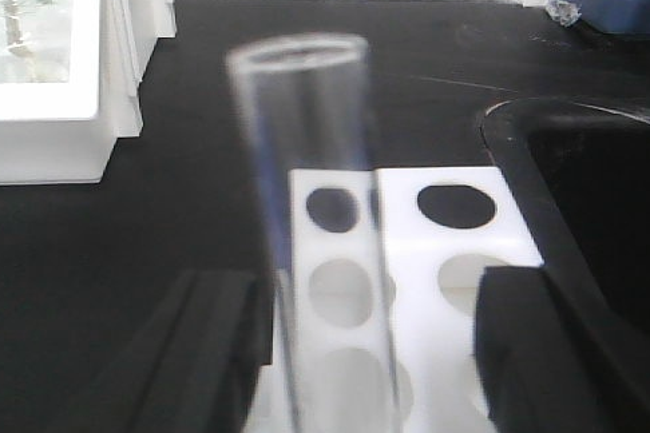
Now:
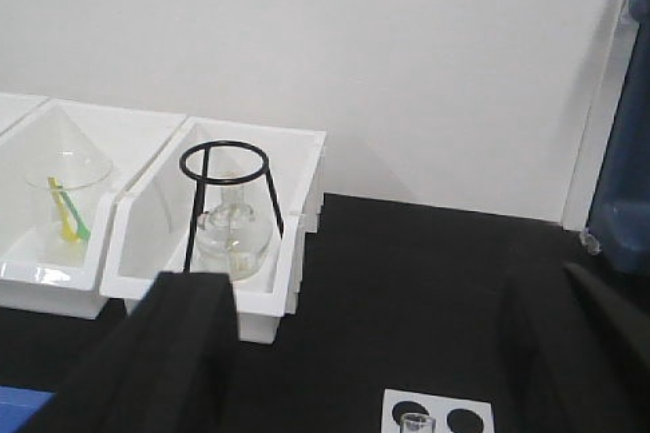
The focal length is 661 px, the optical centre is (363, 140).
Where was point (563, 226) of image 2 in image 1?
[522, 2]
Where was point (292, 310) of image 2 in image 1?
[132, 131]
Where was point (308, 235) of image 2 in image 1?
[162, 44]
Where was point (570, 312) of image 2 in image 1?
on the gripper
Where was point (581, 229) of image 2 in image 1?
[546, 0]
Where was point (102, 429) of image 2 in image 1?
on the gripper
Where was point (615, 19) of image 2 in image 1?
out of view
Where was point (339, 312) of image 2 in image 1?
[214, 128]
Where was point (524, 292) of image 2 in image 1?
on the gripper
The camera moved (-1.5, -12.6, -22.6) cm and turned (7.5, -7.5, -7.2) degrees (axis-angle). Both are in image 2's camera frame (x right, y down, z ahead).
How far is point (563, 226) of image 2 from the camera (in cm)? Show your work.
Match in image 1: (522, 2)
Lens distortion: small
With the camera's turn undone = (522, 2) rotated by (-7.5, 7.5, 7.2) degrees = (625, 113)
Shift in y = 113 - 226 = -113 px
Pixels from centre = 113 - 140 = -27 px
Depth = (focal length × move down - pixels from centre × move ahead) / shift = (661 × (-12.6) - (-27) × (-22.6)) / (-113) = (-8328.6 - 610.2) / (-113) = -8938.8 / (-113) = 79.1 cm
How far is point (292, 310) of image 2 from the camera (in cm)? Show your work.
Match in image 1: (132, 131)
Lens distortion: small
With the camera's turn undone = (132, 131) rotated by (-7.5, 7.5, 7.2) degrees = (222, 194)
Shift in y = 194 - 310 = -116 px
Pixels from centre = 194 - 140 = 54 px
Depth = (focal length × move down - pixels from centre × move ahead) / shift = (661 × (-12.6) - 54 × (-22.6)) / (-116) = (-8328.6 - (-1220.4)) / (-116) = -7108.2 / (-116) = 61.3 cm
